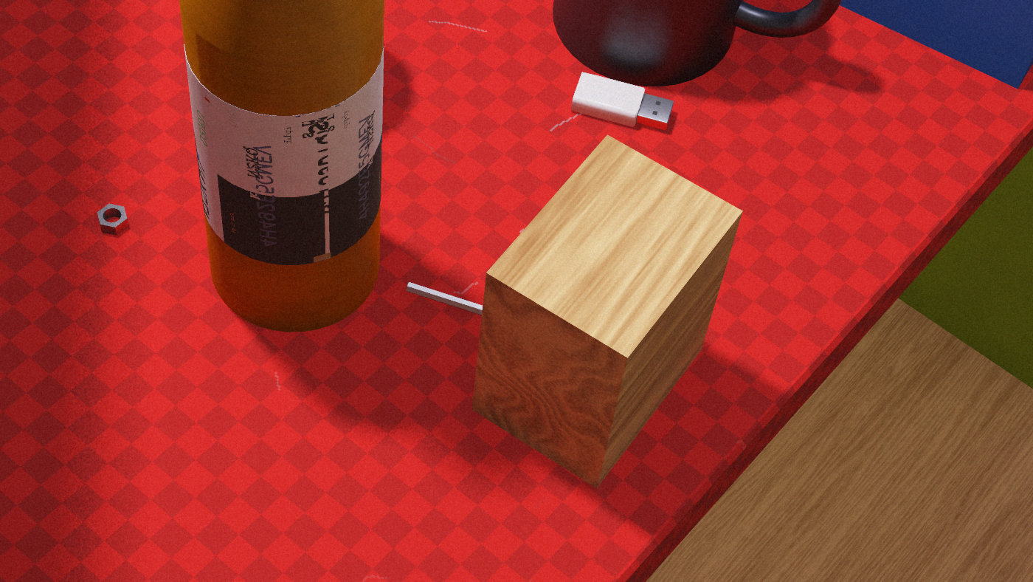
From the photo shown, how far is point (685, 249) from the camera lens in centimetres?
53.9

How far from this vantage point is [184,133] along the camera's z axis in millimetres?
654

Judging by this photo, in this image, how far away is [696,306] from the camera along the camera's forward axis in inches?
22.26

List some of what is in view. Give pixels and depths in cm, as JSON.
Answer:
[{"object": "block", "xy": [600, 308], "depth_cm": 52.4}]

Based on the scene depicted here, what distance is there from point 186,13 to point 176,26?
189 millimetres

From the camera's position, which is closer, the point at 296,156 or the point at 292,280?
the point at 296,156

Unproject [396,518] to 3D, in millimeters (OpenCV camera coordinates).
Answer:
(-39, 74, 569)

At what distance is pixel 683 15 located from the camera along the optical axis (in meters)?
0.65

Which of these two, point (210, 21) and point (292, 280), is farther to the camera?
point (292, 280)

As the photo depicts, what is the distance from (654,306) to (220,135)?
0.463 ft

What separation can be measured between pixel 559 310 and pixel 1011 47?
26.4 cm

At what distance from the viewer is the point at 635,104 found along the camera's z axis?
26.30 inches

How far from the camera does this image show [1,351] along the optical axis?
0.59 m

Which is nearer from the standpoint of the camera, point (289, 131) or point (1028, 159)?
point (289, 131)

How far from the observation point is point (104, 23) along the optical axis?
0.68m

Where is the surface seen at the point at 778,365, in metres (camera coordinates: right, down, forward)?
(0.092, 0.026, 0.614)

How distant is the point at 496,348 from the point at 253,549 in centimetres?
10.1

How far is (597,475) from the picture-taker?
574 millimetres
